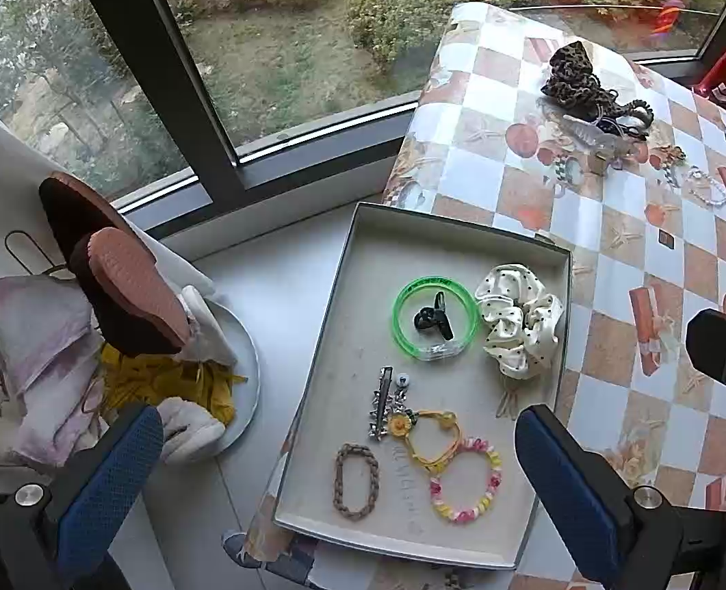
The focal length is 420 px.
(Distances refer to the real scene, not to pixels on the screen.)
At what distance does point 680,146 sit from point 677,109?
0.281ft

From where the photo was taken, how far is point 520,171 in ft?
1.43

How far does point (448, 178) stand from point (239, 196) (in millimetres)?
585

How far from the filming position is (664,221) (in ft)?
1.37

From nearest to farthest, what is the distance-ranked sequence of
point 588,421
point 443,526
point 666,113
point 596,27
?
point 443,526
point 588,421
point 666,113
point 596,27

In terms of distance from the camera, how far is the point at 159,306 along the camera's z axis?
48.1 centimetres

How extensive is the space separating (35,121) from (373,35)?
2.231 ft

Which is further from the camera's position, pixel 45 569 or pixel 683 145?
pixel 683 145

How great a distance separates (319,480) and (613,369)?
0.30 meters

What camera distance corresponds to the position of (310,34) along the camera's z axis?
0.64m

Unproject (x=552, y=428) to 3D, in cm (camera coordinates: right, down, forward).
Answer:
(4.9, 3.4, 9.7)

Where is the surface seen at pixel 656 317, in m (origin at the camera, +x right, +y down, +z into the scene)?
(0.322, 0.027, 0.381)

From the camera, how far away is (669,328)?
0.38 meters

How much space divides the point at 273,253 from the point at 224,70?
492mm

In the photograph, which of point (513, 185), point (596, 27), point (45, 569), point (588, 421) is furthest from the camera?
point (596, 27)

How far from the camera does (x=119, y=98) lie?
64.6 centimetres

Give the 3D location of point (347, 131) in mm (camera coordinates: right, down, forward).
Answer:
(-33, -372, 911)

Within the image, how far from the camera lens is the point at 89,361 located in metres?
0.46

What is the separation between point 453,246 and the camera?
0.40m

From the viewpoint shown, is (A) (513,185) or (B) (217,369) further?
(B) (217,369)

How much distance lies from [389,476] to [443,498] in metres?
0.05

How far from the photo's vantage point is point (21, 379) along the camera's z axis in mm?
382

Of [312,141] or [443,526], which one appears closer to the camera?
[443,526]
